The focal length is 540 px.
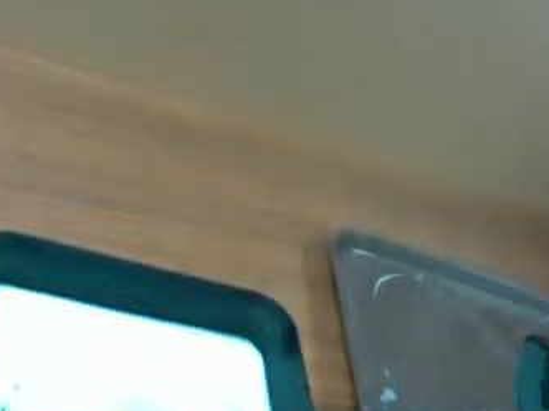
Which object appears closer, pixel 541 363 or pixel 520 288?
pixel 541 363

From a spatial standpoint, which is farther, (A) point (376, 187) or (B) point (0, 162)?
(A) point (376, 187)

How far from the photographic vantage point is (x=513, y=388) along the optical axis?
0.422 metres

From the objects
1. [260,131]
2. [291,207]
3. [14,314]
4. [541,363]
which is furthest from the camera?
[260,131]

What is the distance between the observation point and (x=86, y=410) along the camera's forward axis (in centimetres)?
25.8

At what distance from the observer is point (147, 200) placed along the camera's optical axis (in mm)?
425

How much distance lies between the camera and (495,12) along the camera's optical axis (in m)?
0.614

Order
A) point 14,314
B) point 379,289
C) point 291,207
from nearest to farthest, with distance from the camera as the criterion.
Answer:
point 14,314, point 379,289, point 291,207

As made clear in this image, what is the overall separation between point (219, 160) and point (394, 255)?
18.9cm

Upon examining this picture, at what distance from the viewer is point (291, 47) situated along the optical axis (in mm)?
598

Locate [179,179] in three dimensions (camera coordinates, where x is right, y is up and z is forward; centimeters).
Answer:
(-8.4, 2.4, 46.9)

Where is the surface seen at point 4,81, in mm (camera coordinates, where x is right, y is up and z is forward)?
(-251, 115, 480)

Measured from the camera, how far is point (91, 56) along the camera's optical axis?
565mm

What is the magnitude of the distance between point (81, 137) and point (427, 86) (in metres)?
0.415

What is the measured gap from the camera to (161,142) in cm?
50.9

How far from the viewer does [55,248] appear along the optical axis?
0.286 m

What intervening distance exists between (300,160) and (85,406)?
15.56 inches

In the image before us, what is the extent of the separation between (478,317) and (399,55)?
0.311m

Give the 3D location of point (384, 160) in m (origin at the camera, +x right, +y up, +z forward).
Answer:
(0.143, 0.059, 0.707)

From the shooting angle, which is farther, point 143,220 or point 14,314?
point 143,220

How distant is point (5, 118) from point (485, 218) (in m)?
0.558

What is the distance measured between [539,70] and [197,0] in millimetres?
430

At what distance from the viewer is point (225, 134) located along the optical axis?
22.80 inches
